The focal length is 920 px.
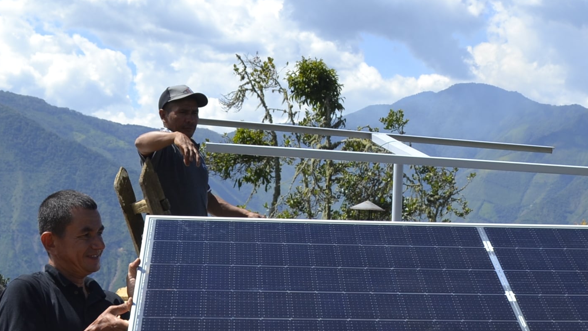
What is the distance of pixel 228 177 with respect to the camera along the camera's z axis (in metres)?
29.6

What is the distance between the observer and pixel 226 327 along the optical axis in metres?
3.71

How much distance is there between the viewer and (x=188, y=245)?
431 cm

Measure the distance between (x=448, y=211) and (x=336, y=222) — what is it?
90.5 ft

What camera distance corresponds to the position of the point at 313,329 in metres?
3.78

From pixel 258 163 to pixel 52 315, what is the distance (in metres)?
24.8

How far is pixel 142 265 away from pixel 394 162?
2054mm

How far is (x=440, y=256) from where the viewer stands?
4492mm

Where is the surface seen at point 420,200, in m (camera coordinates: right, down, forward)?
(4.34, 1.20, 31.21)

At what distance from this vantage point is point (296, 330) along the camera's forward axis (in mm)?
3759

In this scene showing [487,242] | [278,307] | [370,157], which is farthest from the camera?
[370,157]

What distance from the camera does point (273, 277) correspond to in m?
4.17

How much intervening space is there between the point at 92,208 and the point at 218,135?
194 feet

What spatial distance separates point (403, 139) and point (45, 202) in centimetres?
340

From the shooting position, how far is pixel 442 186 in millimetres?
31912

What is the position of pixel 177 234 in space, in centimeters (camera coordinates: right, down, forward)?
(-54, 32, 437)

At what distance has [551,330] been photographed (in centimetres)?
389

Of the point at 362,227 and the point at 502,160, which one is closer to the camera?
the point at 362,227

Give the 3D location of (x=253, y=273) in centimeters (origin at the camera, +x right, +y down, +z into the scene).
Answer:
(-18, 49, 418)

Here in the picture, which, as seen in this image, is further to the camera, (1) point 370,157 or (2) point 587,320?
(1) point 370,157

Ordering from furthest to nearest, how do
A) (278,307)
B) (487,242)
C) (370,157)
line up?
(370,157)
(487,242)
(278,307)

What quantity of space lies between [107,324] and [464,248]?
1.79 meters
